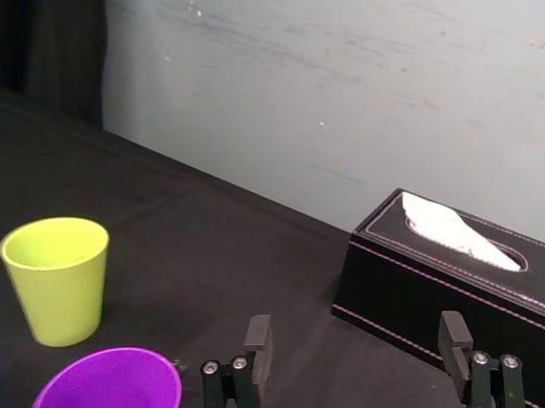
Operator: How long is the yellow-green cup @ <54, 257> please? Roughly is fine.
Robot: Roughly 96 millimetres
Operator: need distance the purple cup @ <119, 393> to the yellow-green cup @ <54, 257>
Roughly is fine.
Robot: Roughly 138 millimetres
